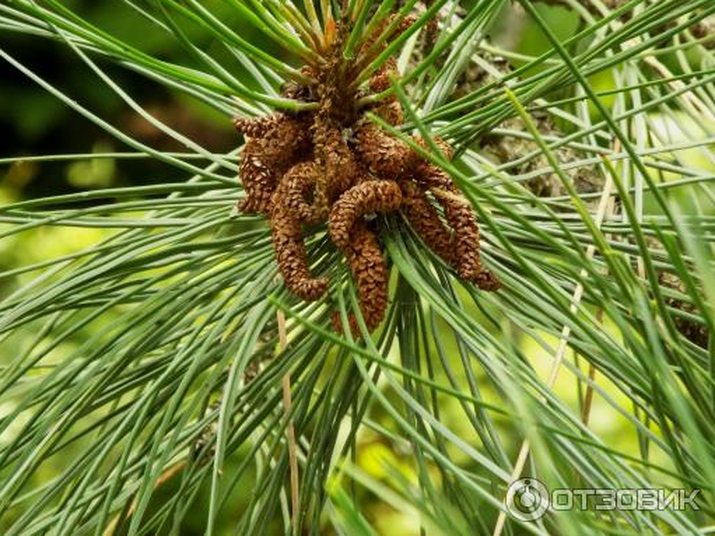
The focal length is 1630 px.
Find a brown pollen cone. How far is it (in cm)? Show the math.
Location: (367, 279)
Edges: (364, 223), (368, 330)
Apparent size = sqrt((368 - 364)^2 + (330 - 223)^2) = 107 px
True size ≈ 2.7 cm
Distance from the camera = focal length * true size / apparent size = 1630 * 2.7 / 107 = 41.1 cm
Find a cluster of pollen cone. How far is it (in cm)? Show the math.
Location: (350, 185)
Edges: (283, 90), (482, 288)
Apparent size = sqrt((482 - 283)^2 + (288 - 90)^2) = 281 px
True size ≈ 7.1 cm
Distance from the camera = focal length * true size / apparent size = 1630 * 7.1 / 281 = 41.2 cm
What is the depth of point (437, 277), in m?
0.425
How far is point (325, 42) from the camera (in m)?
0.415
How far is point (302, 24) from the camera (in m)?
0.416
